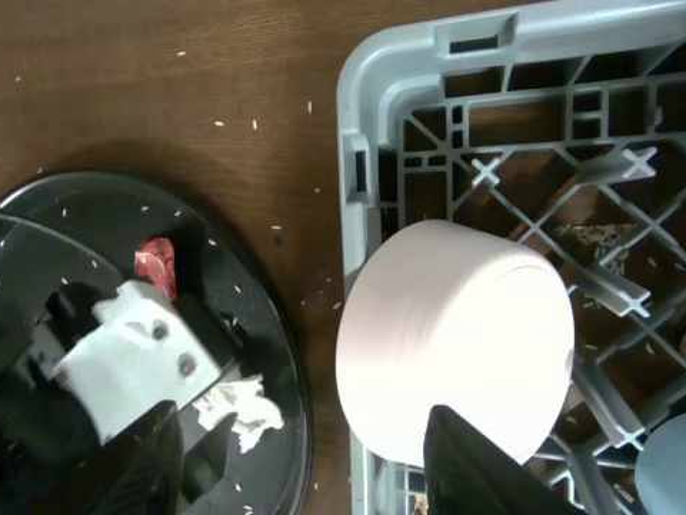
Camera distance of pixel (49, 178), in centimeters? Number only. 33.8
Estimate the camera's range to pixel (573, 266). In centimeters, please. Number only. 25.4
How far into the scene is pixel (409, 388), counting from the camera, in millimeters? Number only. 181
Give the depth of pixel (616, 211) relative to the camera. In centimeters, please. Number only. 26.6
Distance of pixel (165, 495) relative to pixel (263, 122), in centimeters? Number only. 26.9
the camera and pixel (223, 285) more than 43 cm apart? Nope.
